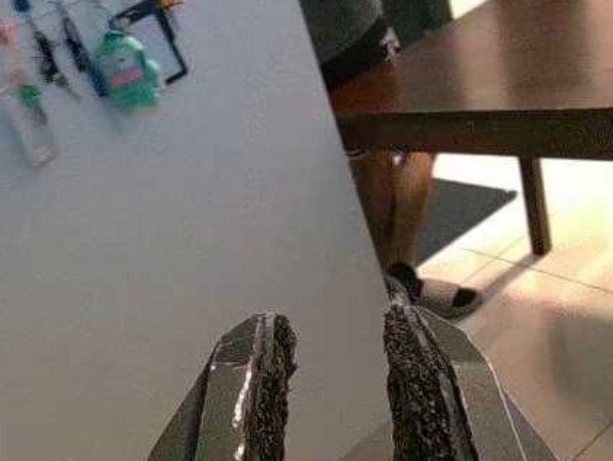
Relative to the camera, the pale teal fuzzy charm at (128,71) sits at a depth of 71.4 cm.
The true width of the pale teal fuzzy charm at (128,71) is 6.7 cm.
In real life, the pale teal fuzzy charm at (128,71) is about 9.5 cm long.
